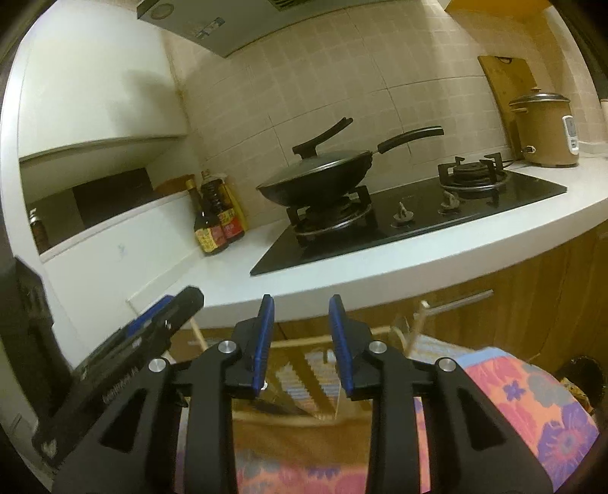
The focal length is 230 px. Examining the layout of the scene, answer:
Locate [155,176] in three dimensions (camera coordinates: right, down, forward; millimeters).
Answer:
(-739, -352, 963)

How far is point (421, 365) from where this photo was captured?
67 mm

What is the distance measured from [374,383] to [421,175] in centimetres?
86.9

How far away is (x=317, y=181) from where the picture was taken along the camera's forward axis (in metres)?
0.48

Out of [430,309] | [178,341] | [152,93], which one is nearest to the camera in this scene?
[430,309]

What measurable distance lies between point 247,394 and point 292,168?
0.54 meters

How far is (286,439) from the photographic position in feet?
0.44

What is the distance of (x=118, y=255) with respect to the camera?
18.77 inches

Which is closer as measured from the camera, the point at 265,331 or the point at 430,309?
the point at 265,331

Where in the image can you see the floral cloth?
(532, 399)

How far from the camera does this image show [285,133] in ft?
2.62

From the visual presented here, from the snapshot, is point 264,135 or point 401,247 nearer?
point 401,247

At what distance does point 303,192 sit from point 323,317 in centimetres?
28.5

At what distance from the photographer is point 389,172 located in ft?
2.57

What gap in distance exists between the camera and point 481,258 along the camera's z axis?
0.843 ft

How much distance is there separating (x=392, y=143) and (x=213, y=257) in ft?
2.07

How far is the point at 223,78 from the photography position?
2.438 feet

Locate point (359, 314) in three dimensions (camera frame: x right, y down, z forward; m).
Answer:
(0.085, 0.101, 0.336)
